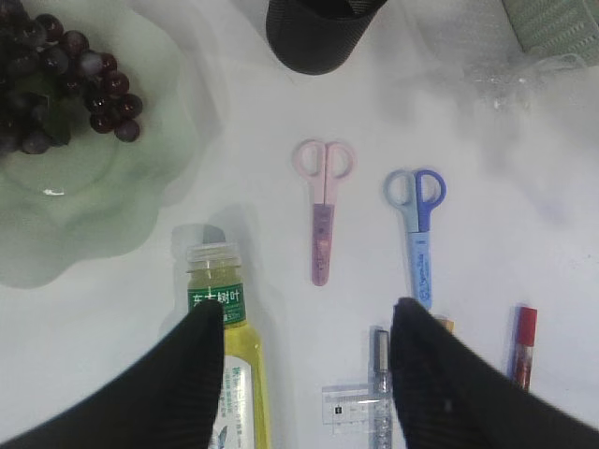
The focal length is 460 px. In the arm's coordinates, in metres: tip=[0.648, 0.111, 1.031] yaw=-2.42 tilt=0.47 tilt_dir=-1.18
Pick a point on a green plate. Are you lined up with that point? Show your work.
Green plate: at (78, 201)
Where the gripper would land: (252, 272)
Offset right in the picture ≈ -0.135 m
Offset up in the picture ≈ 0.055 m
Picture right, in the arm's axes = (cos(yaw), sin(yaw)) = (cos(-2.42), sin(-2.42)) = (-0.751, -0.661)
Picture up, in the arm's axes = (-sin(yaw), cos(yaw)) = (0.661, -0.751)
Move = offset right × picture right + offset up × picture up = -0.135 × (-0.751, -0.661) + 0.055 × (0.661, -0.751) = (0.138, 0.048) m
Goal = tip + move = (0.648, 0.111) + (0.138, 0.048) = (0.786, 0.159) m
Length of the move = √(0.138² + 0.048²) = 0.146 m
Lined up (within 0.02 m)? 0.146 ≥ 0.02, so no
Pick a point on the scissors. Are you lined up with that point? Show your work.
Scissors: at (415, 210)
Where the gripper would land: (252, 272)
Offset right in the picture ≈ 0.140 m
Offset up in the picture ≈ 0.054 m
Picture right, in the arm's axes = (cos(yaw), sin(yaw)) = (cos(-2.42), sin(-2.42)) = (-0.751, -0.661)
Picture up, in the arm's axes = (-sin(yaw), cos(yaw)) = (0.661, -0.751)
Move = offset right × picture right + offset up × picture up = 0.140 × (-0.751, -0.661) + 0.054 × (0.661, -0.751) = (-0.069, -0.133) m
Goal = tip + move = (0.648, 0.111) + (-0.069, -0.133) = (0.579, -0.022) m
Length of the move = √((-0.069)² + (-0.133)²) = 0.150 m
Lined up (within 0.02 m)? 0.150 ≥ 0.02, so no
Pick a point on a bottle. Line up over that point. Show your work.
Bottle: at (241, 426)
Where the gripper would land: (252, 272)
Offset right in the picture ≈ -0.009 m
Offset up in the picture ≈ -0.098 m
Picture right, in the arm's axes = (cos(yaw), sin(yaw)) = (cos(-2.42), sin(-2.42)) = (-0.751, -0.661)
Picture up, in the arm's axes = (-sin(yaw), cos(yaw)) = (0.661, -0.751)
Move = offset right × picture right + offset up × picture up = -0.009 × (-0.751, -0.661) + (-0.098) × (0.661, -0.751) = (-0.058, 0.080) m
Goal = tip + move = (0.648, 0.111) + (-0.058, 0.080) = (0.590, 0.191) m
Length of the move = √((-0.058)² + 0.080²) = 0.099 m
Lined up to begin with (within 0.02 m)? 0.099 ≥ 0.02, so no
